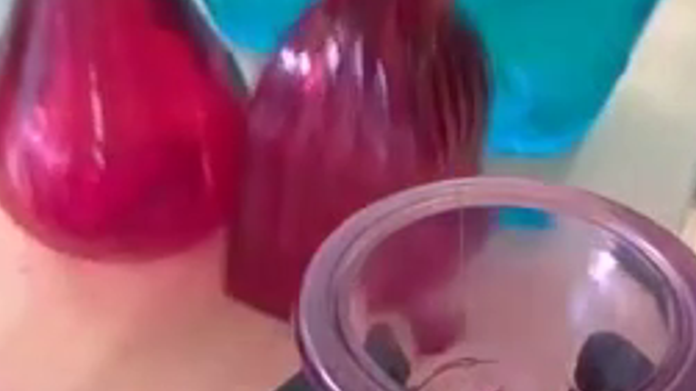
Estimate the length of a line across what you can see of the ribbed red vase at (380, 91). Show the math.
Actual size ≈ 4.8 cm
Edges: (263, 73), (485, 107)
Size in the image = √((485 - 263)² + (107 - 73)²) = 225 px
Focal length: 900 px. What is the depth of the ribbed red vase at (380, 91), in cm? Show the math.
Depth = focal length · actual size / size in the image = 900 · 4.8 / 225 = 19.2 cm
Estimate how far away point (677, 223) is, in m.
0.27
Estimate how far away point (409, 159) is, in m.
0.18
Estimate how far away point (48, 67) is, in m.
0.20
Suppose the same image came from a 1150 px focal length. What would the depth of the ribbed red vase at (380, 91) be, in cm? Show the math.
Depth = focal length · actual size / size in the image = 1150 · 4.8 / 225 = 24.5 cm
